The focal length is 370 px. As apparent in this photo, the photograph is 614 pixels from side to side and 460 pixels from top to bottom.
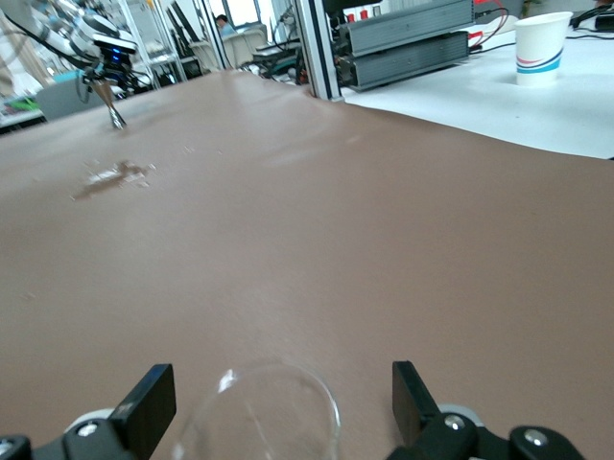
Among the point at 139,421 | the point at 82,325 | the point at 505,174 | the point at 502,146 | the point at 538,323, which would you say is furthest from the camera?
the point at 502,146

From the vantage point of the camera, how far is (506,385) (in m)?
0.17

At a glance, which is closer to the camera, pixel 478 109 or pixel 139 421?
pixel 139 421

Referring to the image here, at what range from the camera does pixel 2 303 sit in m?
0.34

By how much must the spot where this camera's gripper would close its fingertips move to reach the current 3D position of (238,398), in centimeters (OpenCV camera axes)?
(-2.6, 2.8, 3.0)

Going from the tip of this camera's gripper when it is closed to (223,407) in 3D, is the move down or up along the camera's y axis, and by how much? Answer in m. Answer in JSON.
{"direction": "down", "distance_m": 0.031}

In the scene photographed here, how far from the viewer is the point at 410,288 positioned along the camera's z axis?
0.23 metres

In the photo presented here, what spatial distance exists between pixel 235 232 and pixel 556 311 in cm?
25.6

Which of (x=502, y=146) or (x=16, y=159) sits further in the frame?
(x=16, y=159)

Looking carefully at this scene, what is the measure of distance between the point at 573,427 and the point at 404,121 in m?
0.42

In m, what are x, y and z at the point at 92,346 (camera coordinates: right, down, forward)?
(-0.150, 0.080, 0.255)

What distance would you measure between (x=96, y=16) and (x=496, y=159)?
38.24 inches

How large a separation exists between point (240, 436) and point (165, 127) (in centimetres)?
81.0

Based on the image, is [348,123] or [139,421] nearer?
[139,421]

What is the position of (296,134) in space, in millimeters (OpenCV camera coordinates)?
(-19, -147, 562)

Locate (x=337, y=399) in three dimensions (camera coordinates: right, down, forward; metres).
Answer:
(0.014, 0.082, 0.180)

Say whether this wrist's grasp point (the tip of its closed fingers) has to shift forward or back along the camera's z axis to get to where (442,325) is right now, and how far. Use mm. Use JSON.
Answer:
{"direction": "forward", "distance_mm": 39}

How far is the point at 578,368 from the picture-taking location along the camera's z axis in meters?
0.17

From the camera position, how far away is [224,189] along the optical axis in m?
0.44

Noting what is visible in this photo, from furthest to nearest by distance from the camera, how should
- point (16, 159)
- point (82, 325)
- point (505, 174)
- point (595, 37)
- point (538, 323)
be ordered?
point (16, 159) > point (595, 37) > point (505, 174) > point (82, 325) > point (538, 323)

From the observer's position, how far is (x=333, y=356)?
20.2 cm

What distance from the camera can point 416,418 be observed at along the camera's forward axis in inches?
4.57

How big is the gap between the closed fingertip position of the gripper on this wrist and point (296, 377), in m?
0.04

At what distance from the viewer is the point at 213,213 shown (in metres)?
0.40

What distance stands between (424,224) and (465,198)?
1.90 inches

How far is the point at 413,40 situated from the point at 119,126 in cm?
77.8

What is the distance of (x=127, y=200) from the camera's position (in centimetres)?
49.1
